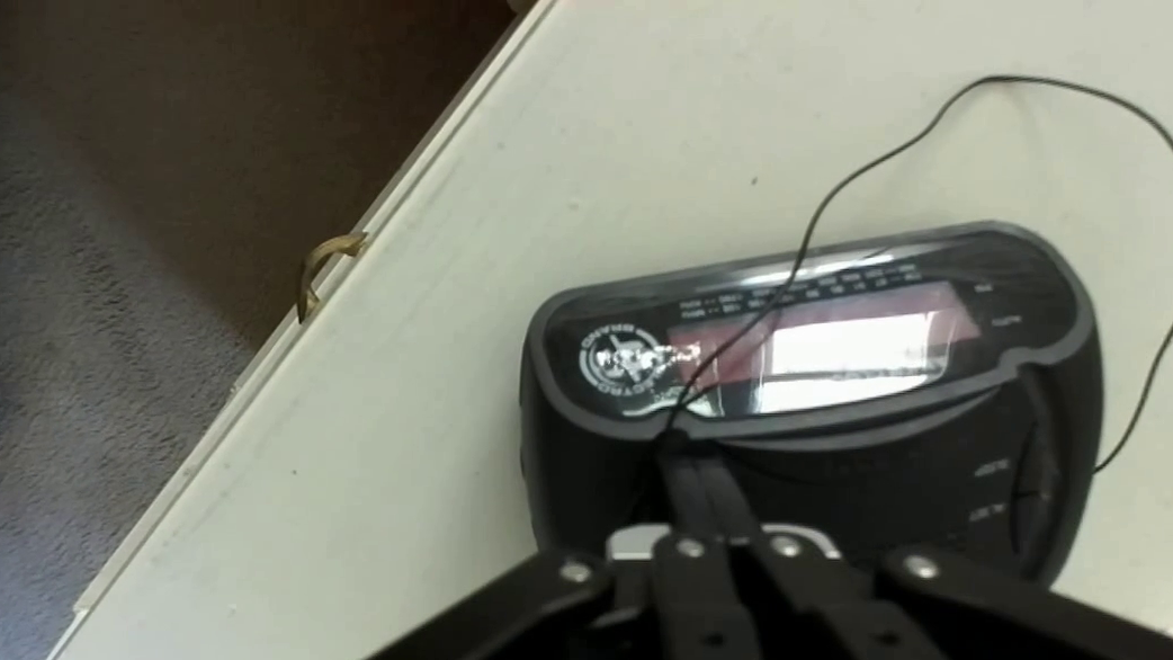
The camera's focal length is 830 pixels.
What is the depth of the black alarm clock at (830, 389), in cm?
19.5
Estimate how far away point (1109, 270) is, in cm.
23.0
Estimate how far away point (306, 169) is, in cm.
80.5
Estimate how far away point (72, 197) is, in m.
0.781
